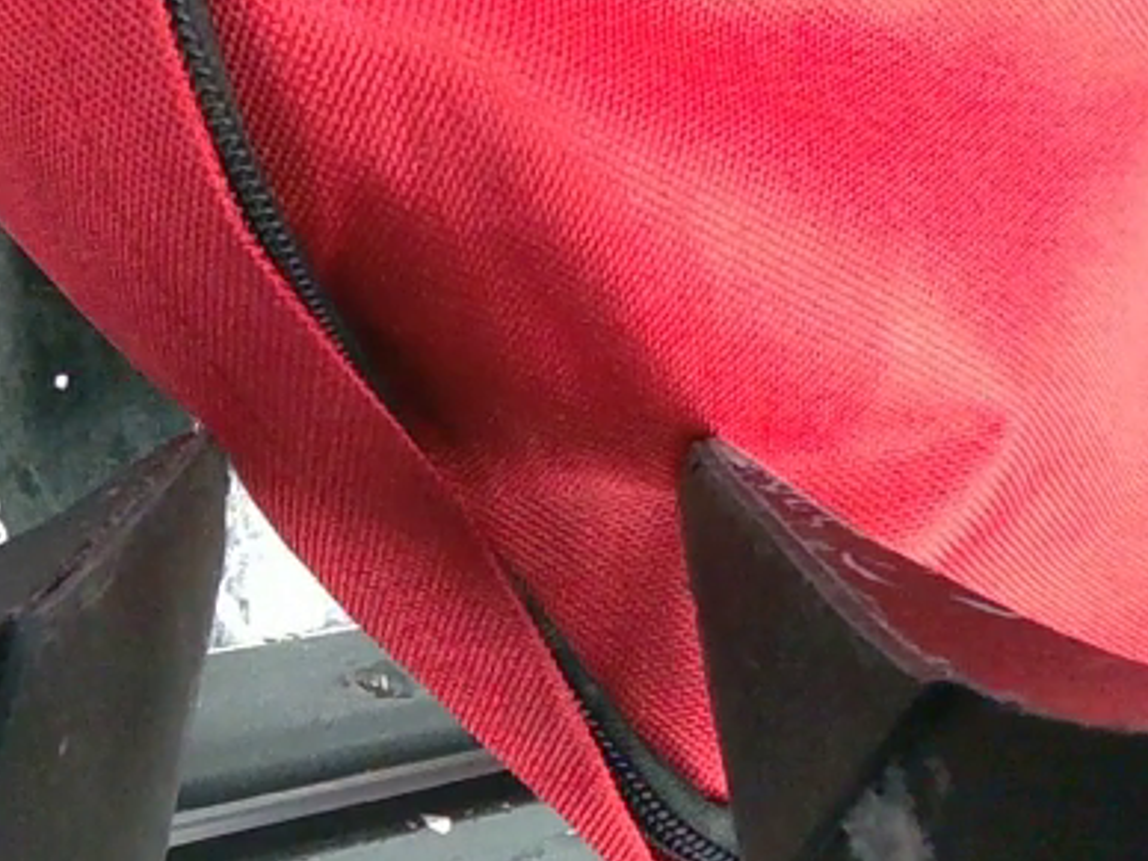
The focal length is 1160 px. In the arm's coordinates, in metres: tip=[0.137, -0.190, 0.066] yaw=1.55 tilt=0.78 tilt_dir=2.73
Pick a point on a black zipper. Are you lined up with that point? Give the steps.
Black zipper: at (676, 815)
Going straight down, the gripper lands at: (451, 465)
Error right in the picture ≈ 0.021 m
Error up in the picture ≈ -0.040 m
Picture right, in the arm's axes = (cos(yaw), sin(yaw)) = (cos(1.55), sin(1.55)) = (0.021, 1.000)
Picture up, in the arm's axes = (-sin(yaw), cos(yaw)) = (-1.000, 0.021)
Move = error right * picture right + error up * picture up = 0.021 * (0.021, 1.000) + (-0.040) * (-1.000, 0.021) = (0.040, 0.020) m
New position = tip + move = (0.137, -0.190) + (0.040, 0.020) = (0.177, -0.170) m
Length of the move = sqrt(0.040^2 + 0.020^2) = 0.045 m
Lined up (within 0.02 m)? 0.045 >= 0.02, so no
